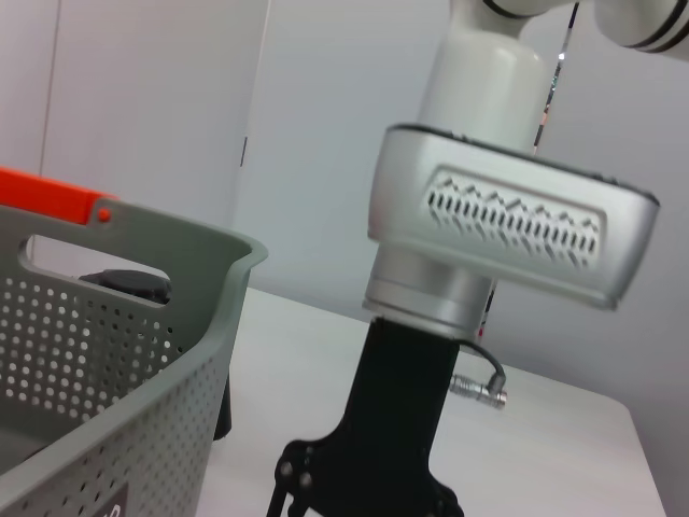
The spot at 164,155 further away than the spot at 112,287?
yes
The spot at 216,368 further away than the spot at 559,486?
no
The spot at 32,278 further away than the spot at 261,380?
no
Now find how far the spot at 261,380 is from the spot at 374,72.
449 millimeters
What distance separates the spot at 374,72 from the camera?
872 millimeters
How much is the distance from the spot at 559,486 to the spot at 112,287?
415 millimeters
